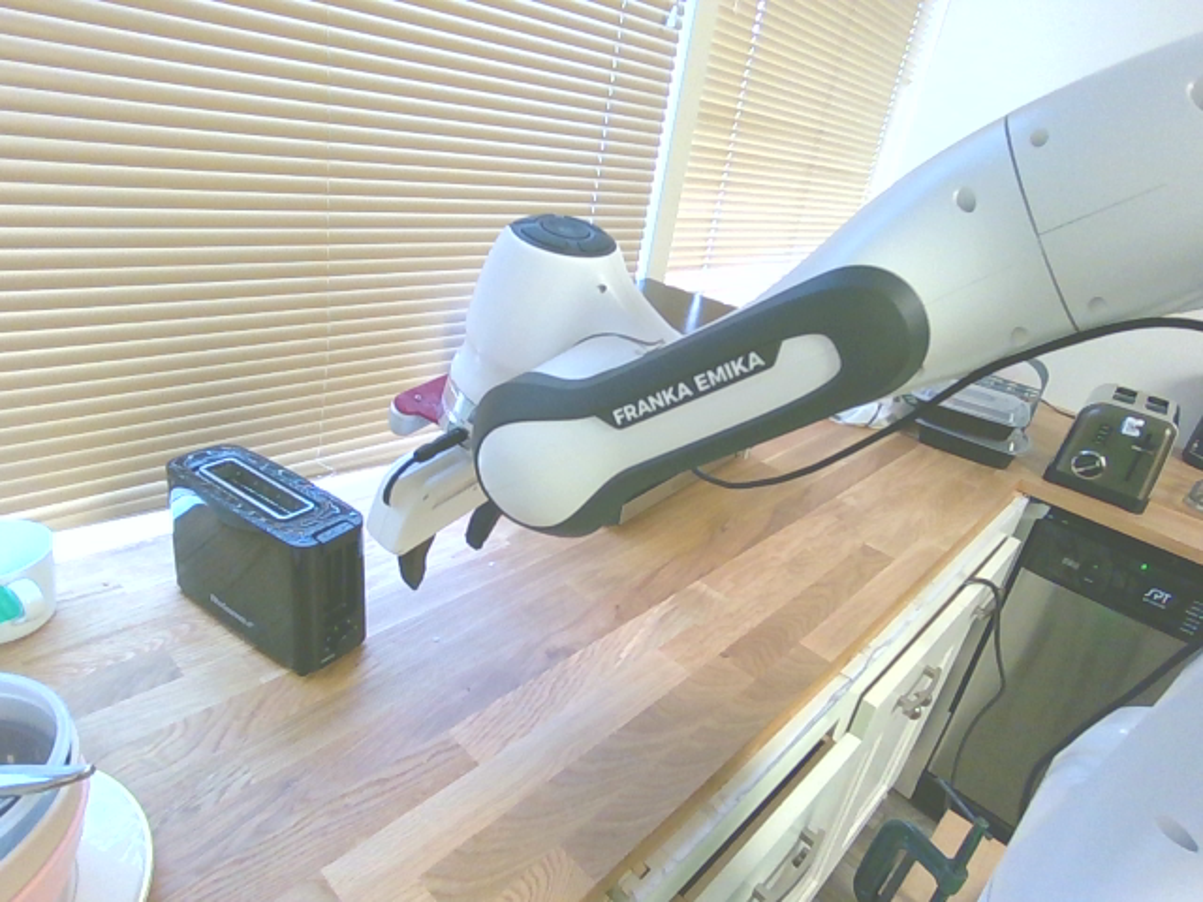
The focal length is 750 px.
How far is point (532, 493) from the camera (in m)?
0.410
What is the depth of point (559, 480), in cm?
40.2
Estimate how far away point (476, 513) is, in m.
0.706
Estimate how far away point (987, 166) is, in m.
0.318
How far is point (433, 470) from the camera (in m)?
0.535
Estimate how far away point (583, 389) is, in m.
0.392
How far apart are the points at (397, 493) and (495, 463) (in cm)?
13.9
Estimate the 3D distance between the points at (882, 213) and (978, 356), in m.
0.077
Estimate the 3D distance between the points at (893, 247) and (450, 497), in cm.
36.4
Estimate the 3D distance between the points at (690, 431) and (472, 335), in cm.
19.8
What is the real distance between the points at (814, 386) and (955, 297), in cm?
6.9
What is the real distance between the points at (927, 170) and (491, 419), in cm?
24.8
